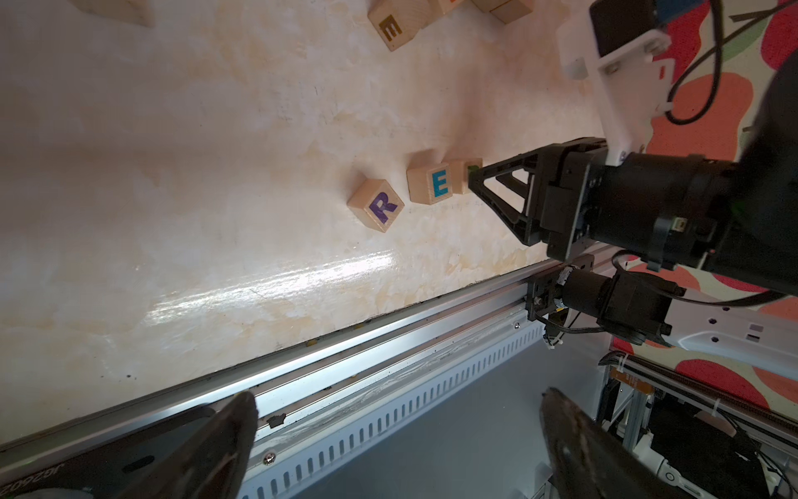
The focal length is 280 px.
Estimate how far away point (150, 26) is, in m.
0.15
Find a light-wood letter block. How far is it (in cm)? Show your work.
Pixel: (375, 203)
Opposite edges: (358, 188), (395, 218)
Size in pixels = √((395 - 358)² + (218 - 188)²) = 48 px
Actual size ≈ 3.9 cm
Depth = focal length × actual size / size in pixels = 280 × 3.9 / 48 = 22.8 cm
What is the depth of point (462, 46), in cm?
26.6
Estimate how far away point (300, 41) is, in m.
0.19
